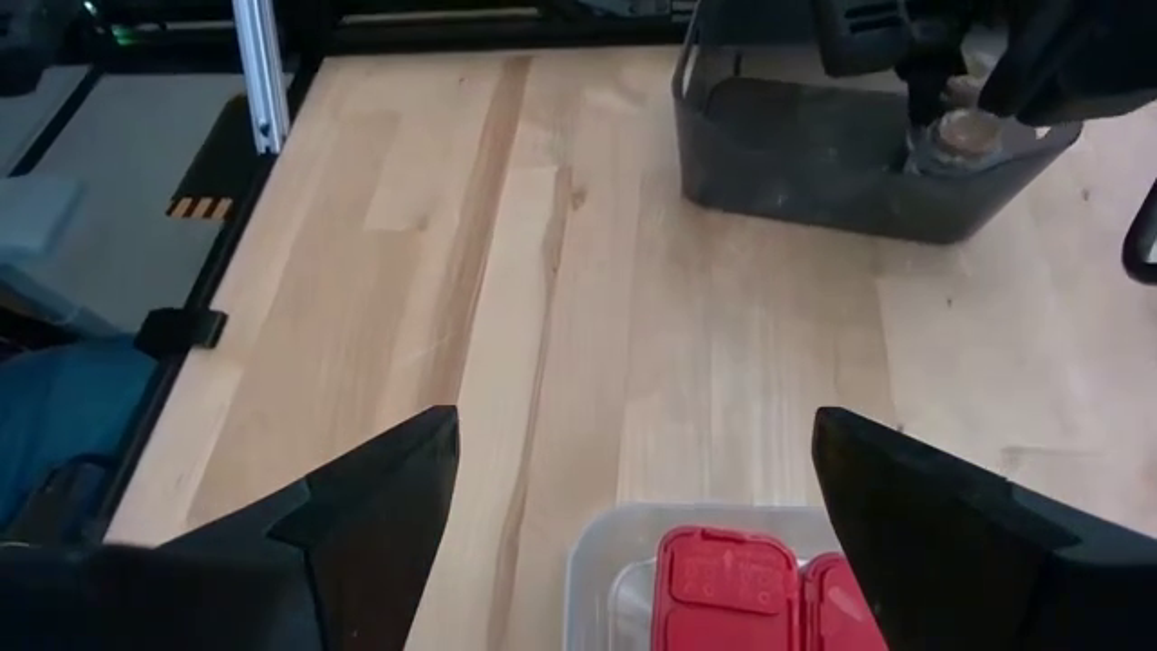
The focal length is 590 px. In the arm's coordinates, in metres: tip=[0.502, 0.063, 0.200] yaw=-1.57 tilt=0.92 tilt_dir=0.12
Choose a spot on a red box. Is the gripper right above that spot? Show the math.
Red box: at (729, 595)
Going straight down, the gripper lands at: (660, 548)
Error right in the picture ≈ 0.022 m
Error up in the picture ≈ -0.016 m
Picture right, in the arm's axes = (cos(yaw), sin(yaw)) = (cos(-1.57), sin(-1.57)) = (0.001, -1.000)
Picture up, in the arm's axes = (-sin(yaw), cos(yaw)) = (1.000, 0.001)
Move = error right × picture right + error up × picture up = 0.022 × (0.001, -1.000) + (-0.016) × (1.000, 0.001) = (-0.016, -0.022) m
Target = tip + move = (0.502, 0.063) + (-0.016, -0.022) = (0.486, 0.041) m
Length of the move = √((-0.016)² + (-0.022)²) = 0.027 m
Lined up (within 0.02 m)? 0.027 ≥ 0.02, so no
